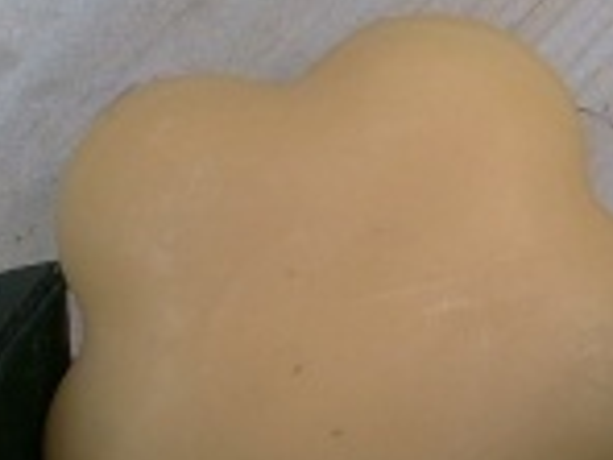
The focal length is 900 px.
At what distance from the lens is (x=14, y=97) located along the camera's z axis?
4.54 inches

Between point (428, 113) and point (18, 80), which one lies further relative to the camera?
point (18, 80)

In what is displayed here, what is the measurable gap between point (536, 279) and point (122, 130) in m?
0.039

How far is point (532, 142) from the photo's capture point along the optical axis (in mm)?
81

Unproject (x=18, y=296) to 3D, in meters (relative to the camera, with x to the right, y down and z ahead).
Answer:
(-0.028, 0.007, 0.087)

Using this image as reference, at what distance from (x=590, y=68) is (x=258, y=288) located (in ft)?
0.204

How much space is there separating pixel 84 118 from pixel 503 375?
0.216 feet

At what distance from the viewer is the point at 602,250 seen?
3.10 inches

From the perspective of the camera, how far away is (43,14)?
116 millimetres

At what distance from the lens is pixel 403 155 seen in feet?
0.260

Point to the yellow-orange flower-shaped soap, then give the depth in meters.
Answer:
(370, 337), 0.075 meters

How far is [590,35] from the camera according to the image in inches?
4.60

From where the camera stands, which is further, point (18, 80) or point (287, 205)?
point (18, 80)

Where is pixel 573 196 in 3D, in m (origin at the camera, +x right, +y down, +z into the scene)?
(0.024, -0.003, 0.081)

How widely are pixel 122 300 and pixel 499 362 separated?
32 millimetres

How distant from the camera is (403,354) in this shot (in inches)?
2.93

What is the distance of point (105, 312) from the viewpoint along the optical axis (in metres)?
0.078
